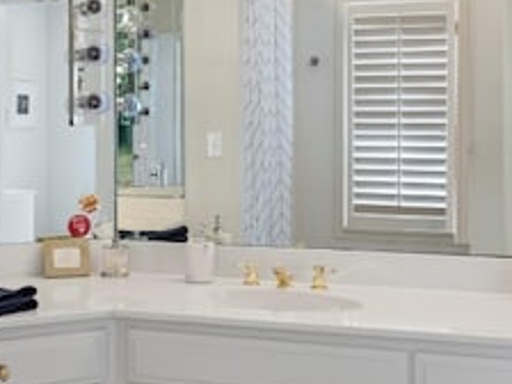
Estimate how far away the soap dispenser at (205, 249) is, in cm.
267.6
